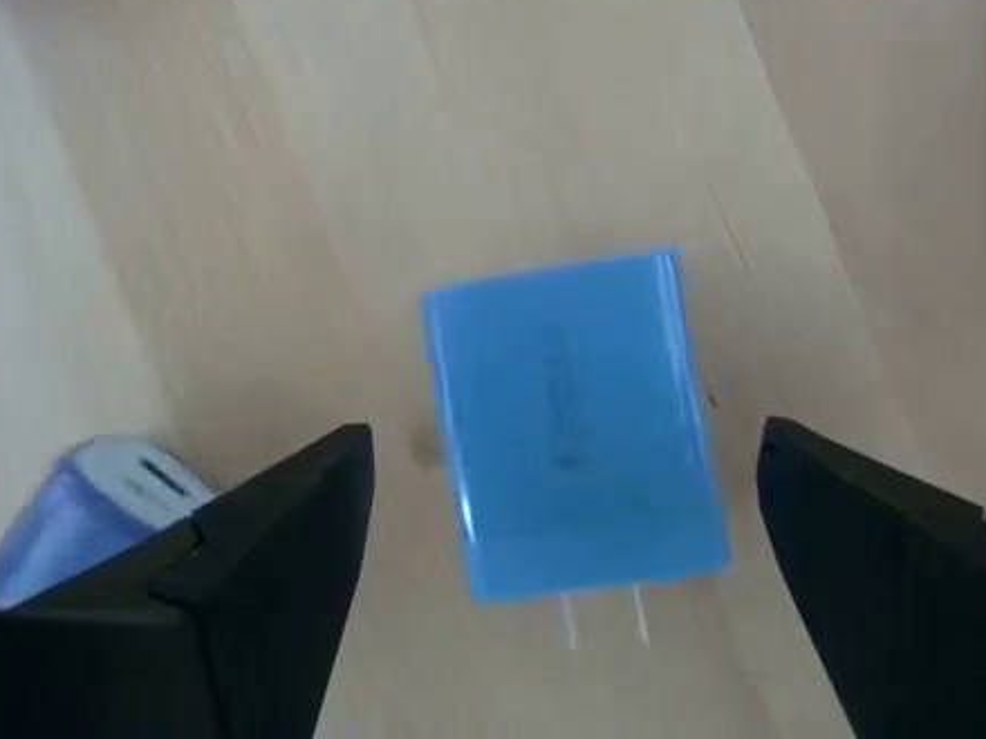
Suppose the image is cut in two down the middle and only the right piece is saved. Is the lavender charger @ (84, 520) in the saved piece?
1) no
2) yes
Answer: 1) no
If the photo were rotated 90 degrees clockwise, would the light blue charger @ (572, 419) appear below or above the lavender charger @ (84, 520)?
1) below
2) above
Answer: 1) below
